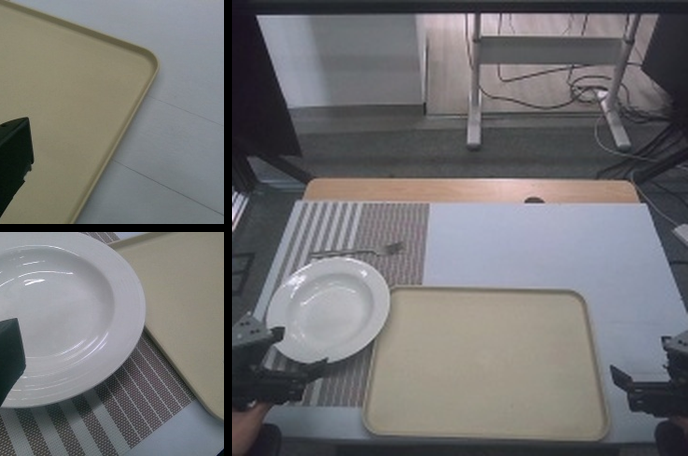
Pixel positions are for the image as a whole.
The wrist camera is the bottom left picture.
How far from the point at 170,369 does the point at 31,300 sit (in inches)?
6.57

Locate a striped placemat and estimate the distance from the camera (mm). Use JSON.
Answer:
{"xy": [115, 414], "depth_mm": 181}

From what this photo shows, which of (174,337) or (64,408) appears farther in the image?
(174,337)

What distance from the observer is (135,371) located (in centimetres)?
20.4

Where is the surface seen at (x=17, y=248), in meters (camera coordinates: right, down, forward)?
(-0.107, -0.108, 0.226)

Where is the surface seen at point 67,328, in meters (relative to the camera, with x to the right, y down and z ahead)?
(-0.046, -0.016, 0.210)

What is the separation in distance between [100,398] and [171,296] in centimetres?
15.5

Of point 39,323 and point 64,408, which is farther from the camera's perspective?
point 39,323

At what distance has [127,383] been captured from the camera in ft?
0.645

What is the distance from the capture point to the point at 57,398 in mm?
151

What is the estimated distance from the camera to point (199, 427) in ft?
0.614

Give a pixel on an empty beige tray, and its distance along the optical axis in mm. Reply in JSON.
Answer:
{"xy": [213, 302], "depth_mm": 256}

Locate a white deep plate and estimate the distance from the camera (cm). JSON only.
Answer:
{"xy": [31, 306], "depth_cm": 21.6}

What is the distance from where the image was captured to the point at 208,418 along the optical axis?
0.192 metres

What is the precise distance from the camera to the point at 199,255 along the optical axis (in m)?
0.296

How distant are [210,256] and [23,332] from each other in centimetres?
28.0

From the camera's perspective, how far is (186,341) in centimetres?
22.6

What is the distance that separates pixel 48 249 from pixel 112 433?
0.213 meters

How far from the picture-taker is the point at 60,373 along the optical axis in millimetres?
172

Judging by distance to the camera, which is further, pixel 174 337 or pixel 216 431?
pixel 174 337
